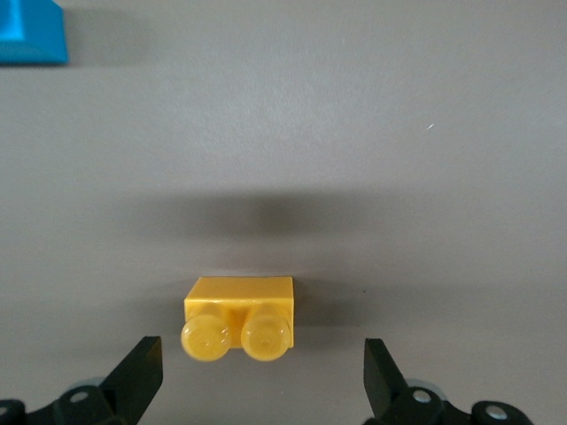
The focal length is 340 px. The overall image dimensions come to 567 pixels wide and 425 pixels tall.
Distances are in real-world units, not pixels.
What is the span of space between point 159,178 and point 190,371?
136 mm

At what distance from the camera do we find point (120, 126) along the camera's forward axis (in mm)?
211

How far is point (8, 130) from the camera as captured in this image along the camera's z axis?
0.209 meters

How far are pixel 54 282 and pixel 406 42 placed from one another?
0.898 feet

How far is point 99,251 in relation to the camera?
224 millimetres

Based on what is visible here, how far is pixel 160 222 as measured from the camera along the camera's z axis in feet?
0.729

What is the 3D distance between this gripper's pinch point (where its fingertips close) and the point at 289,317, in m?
0.035

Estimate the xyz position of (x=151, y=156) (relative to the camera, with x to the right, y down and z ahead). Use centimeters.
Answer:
(-8.5, -3.8, 21.5)

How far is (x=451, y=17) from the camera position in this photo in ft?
0.684

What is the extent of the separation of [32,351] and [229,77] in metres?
0.227

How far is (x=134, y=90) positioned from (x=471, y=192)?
22.6 centimetres

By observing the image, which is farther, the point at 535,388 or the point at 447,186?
the point at 535,388

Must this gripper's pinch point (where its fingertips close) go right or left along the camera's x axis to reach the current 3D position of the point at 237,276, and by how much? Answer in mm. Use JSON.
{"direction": "left", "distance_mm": 22}

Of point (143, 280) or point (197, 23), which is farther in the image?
point (143, 280)

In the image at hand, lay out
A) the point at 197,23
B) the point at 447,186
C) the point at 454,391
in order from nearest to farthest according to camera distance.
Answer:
1. the point at 197,23
2. the point at 447,186
3. the point at 454,391

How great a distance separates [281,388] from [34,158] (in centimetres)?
22.4

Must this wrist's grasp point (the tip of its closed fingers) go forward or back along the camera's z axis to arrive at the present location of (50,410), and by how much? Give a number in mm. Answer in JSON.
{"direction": "back", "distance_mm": 60}

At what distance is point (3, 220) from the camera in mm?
218

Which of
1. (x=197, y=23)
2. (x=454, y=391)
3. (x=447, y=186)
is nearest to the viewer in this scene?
(x=197, y=23)

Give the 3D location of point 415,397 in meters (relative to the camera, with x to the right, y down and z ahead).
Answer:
(0.039, 0.055, 0.103)

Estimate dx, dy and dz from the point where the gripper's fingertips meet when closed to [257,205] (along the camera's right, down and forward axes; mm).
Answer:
(-8, -69, 59)

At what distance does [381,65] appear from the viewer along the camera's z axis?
8.33 inches

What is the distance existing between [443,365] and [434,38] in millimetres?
222

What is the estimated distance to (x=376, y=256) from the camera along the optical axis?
0.760ft

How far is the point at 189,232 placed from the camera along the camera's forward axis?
0.224m

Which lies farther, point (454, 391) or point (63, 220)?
point (454, 391)

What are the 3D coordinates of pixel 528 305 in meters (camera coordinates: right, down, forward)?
(0.173, 0.064, 0.242)
